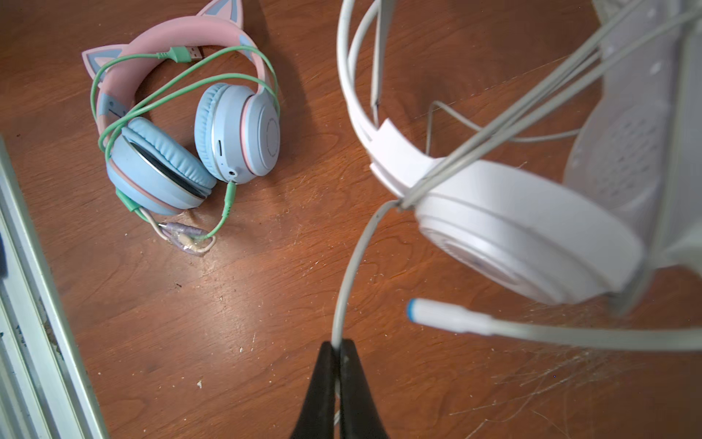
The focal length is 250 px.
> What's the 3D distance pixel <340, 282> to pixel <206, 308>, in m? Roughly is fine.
0.15
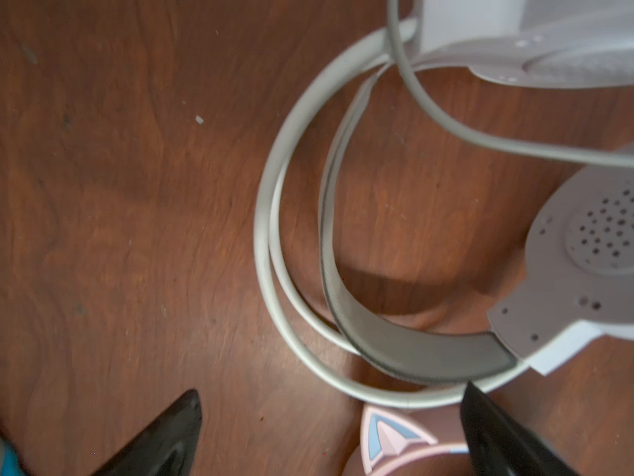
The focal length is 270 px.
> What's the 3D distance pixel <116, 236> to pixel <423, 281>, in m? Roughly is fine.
0.18
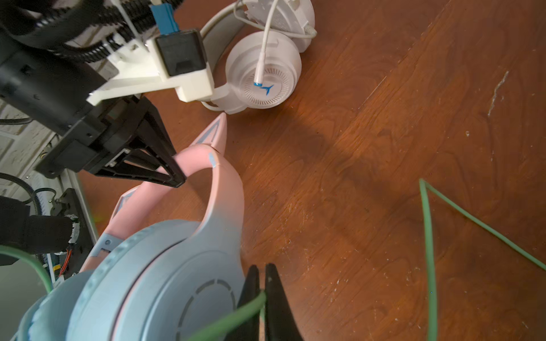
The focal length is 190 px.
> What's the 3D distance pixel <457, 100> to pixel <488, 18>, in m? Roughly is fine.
0.10
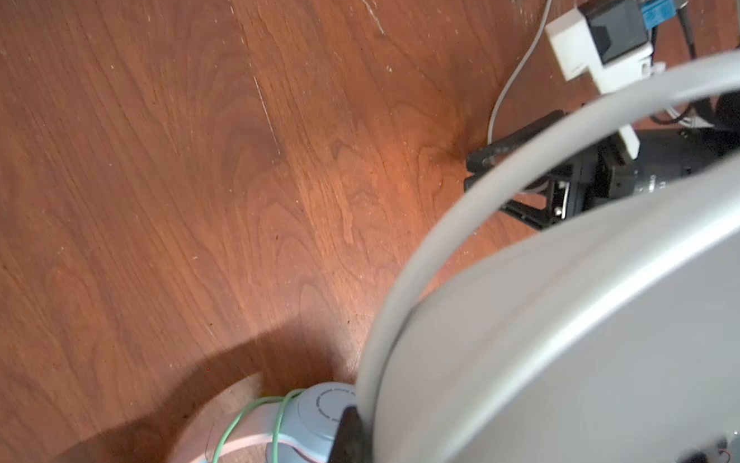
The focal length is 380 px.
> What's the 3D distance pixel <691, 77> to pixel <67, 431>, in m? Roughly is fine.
0.34
